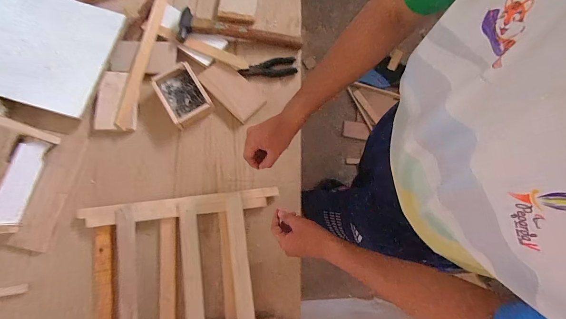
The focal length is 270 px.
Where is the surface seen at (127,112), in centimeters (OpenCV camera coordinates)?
(-36.7, -11.2, 64.8)

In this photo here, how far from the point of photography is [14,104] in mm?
640

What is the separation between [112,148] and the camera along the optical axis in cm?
64.4

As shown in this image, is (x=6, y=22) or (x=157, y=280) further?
(x=6, y=22)

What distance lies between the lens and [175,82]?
25.83 inches

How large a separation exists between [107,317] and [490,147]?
70.3cm

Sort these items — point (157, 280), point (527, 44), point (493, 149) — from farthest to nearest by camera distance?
1. point (157, 280)
2. point (493, 149)
3. point (527, 44)

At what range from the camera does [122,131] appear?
64.4 cm

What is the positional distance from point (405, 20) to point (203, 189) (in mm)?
505

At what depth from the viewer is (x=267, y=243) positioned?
2.013 ft

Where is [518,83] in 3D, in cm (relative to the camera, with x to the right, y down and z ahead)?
(17.0, -5.5, 19.7)

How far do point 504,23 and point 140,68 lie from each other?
0.712 m

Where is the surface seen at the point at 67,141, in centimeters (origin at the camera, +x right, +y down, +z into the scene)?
(-50.0, -4.1, 63.6)

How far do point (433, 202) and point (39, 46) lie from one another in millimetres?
889

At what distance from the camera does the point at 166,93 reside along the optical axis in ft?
2.137

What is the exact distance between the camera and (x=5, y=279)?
0.571 m

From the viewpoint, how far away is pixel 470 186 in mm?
256

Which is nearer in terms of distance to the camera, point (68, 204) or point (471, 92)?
point (471, 92)

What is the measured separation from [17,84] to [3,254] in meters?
0.378

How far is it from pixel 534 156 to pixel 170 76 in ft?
2.196

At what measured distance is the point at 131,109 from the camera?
651mm

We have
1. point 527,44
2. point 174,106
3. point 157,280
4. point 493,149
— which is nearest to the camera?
point 527,44

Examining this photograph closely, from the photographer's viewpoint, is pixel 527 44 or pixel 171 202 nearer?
pixel 527 44
